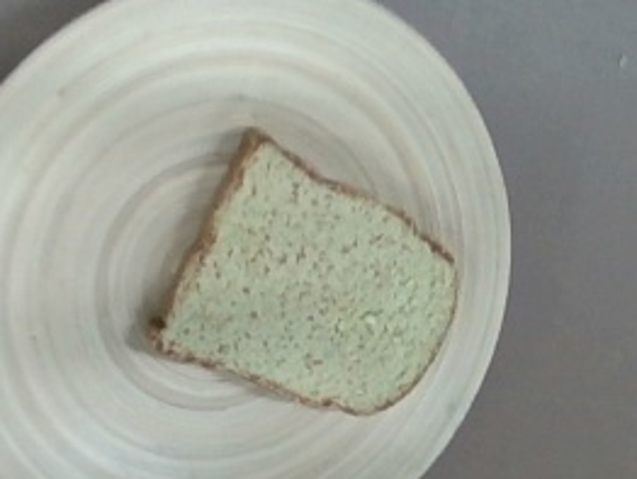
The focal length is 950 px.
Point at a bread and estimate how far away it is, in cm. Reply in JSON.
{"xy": [309, 292], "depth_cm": 47.3}
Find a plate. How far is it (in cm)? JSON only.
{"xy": [164, 470], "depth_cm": 49.2}
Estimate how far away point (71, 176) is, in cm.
43.0
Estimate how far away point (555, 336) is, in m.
0.58
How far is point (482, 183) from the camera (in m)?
0.48
